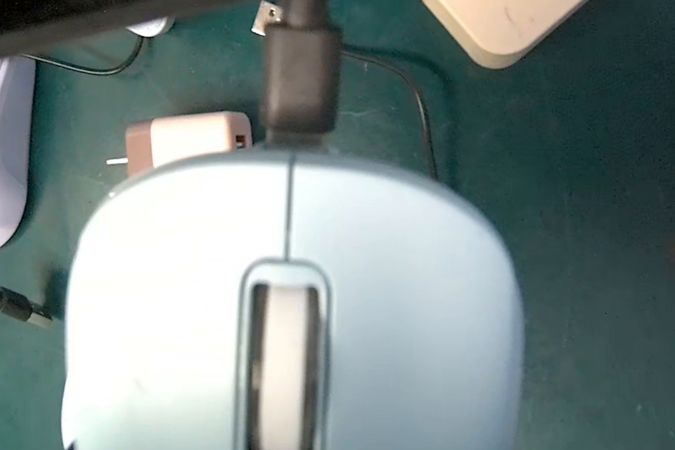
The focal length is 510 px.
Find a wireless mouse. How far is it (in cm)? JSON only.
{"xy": [294, 308], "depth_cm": 6.2}
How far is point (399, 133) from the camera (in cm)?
19.2
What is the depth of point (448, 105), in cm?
18.6
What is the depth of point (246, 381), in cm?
6.2
